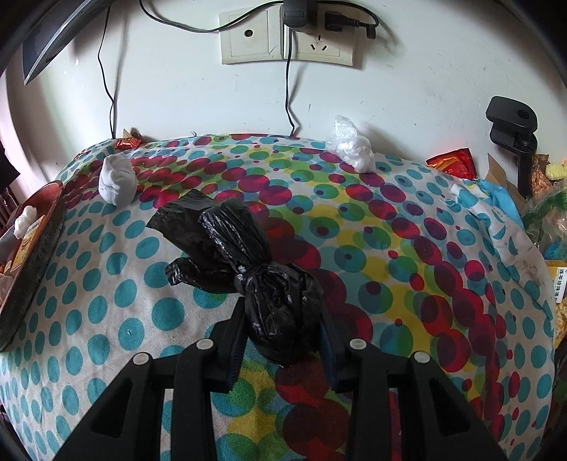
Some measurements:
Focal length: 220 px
Would you say point [434, 353] sits under 20 centimeters away from the camera? Format: JSON
=> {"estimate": true}
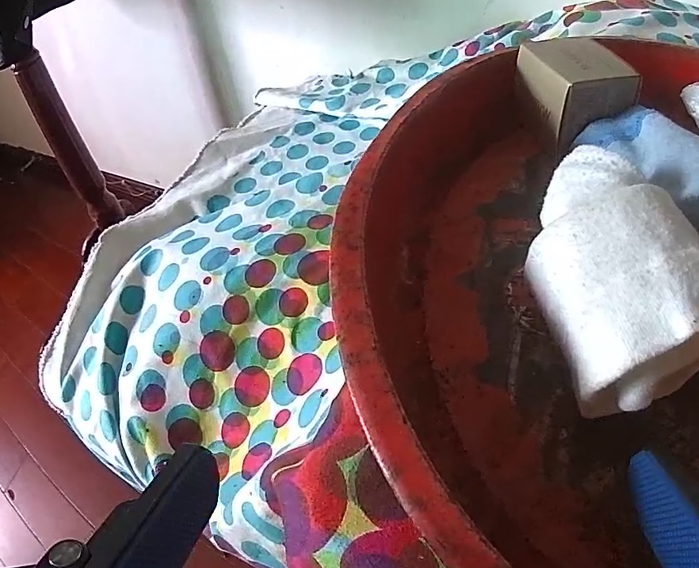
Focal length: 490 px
Would you say point [662, 162] sits under 10 centimeters away from the camera? Format: JSON
=> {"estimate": false}
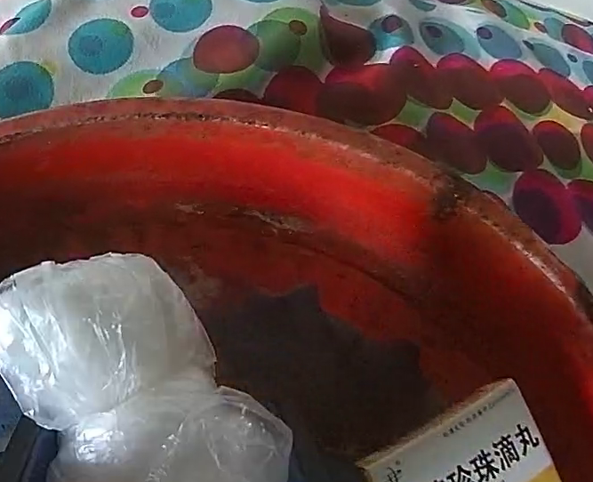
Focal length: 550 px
Would you say point [366, 228] sits under 39 centimeters away from the camera? Format: JSON
=> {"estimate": true}
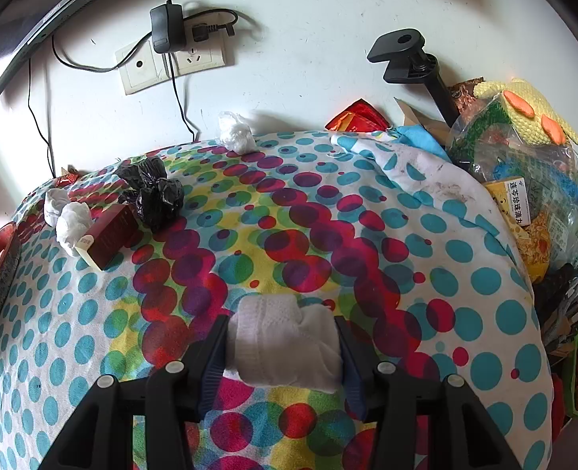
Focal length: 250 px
Would you say the rolled white sock seen at [283, 349] sits under 4 centimeters away from the camera? Format: JSON
=> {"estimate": false}
